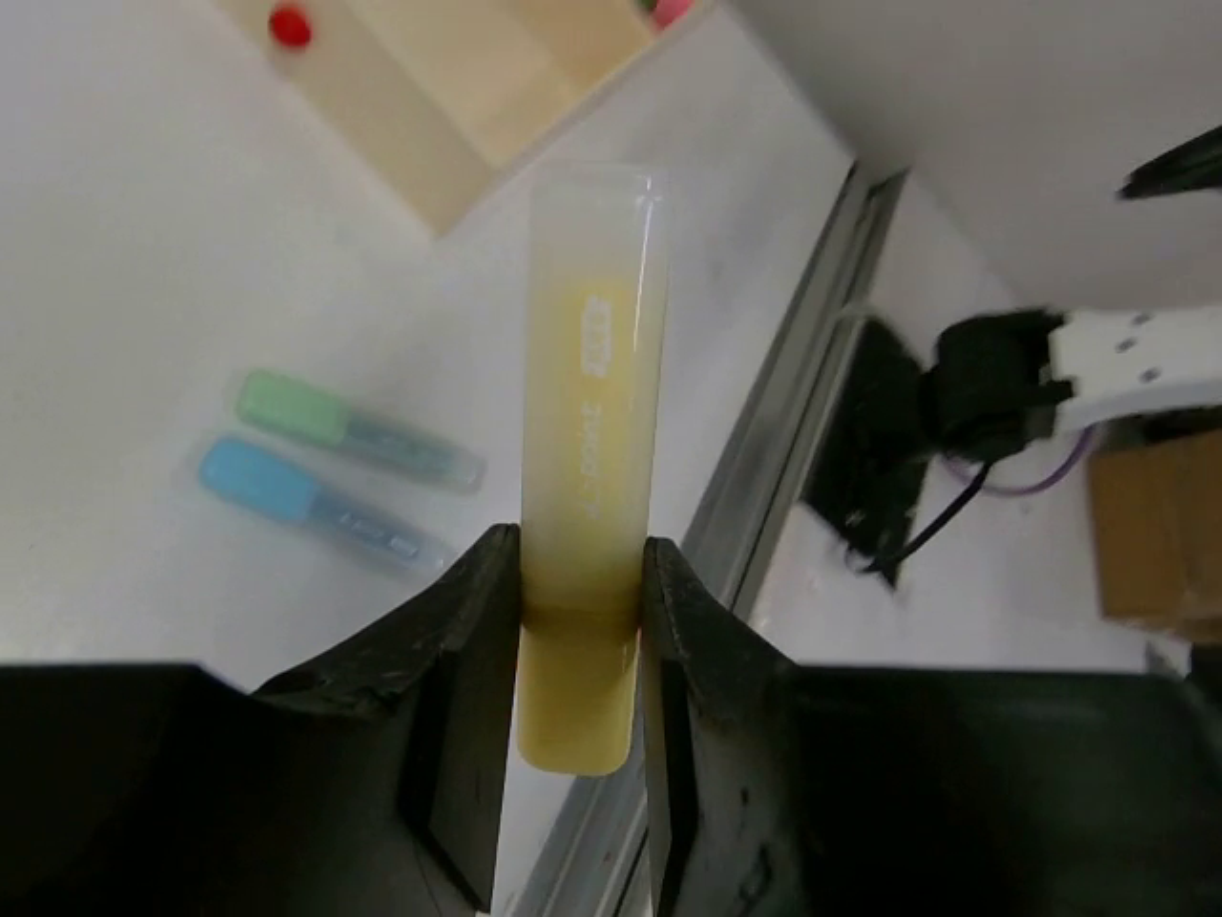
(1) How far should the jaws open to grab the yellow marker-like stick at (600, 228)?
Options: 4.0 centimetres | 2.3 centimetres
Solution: 2.3 centimetres
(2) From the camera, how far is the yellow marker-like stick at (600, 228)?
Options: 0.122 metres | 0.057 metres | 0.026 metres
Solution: 0.122 metres
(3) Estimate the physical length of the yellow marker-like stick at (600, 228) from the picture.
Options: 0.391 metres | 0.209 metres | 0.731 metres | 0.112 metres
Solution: 0.112 metres
